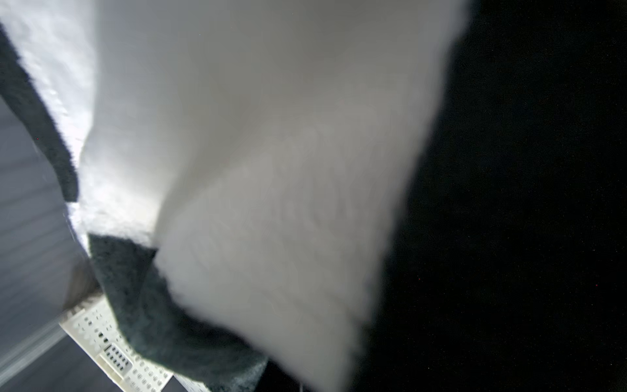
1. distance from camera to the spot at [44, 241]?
294 millimeters
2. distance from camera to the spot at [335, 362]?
64 millimeters
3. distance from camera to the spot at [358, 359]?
64 millimeters
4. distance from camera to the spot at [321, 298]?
71 millimeters
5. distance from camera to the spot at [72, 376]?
613 millimeters
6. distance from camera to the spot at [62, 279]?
438 millimeters
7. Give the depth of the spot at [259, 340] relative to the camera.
77 millimeters
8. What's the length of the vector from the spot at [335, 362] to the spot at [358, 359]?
7 millimeters
